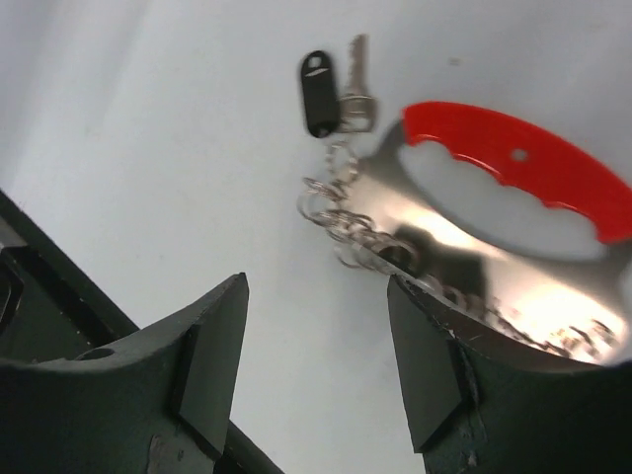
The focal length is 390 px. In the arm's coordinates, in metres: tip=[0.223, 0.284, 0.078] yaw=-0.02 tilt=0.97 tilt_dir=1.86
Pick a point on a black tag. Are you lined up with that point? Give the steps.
Black tag: pixel (321, 104)
Spot straight below the gripper: (368, 272)
Offset right in the image ≈ -0.023 m
Offset up in the image ≈ 0.093 m
Image right, in the arm's axes = (cos(yaw), sin(yaw)) = (cos(-0.02), sin(-0.02)) = (1.000, -0.020)
Image up, in the arm's axes = (-sin(yaw), cos(yaw)) = (0.020, 1.000)
Move = offset right × image right + offset up × image up = -0.023 × (1.000, -0.020) + 0.093 × (0.020, 1.000) = (-0.021, 0.093) m
New position = tip + move = (0.223, 0.284) + (-0.021, 0.093) = (0.202, 0.377) m
Distance to move = √((-0.021)² + 0.093²) = 0.095 m
Lined up (within 0.02 m)? 0.095 ≥ 0.02, so no
